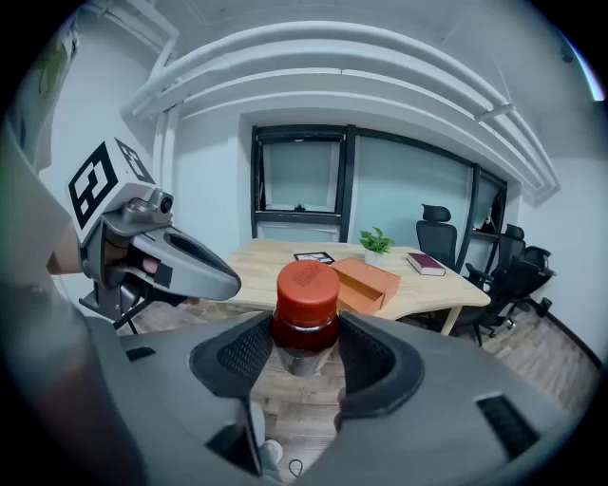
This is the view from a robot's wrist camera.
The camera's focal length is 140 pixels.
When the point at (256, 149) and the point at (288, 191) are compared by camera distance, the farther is the point at (288, 191).
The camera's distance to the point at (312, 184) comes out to 1.47 m.
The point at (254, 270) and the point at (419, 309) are 0.71 m apart.
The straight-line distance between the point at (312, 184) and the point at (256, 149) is 0.68 m.
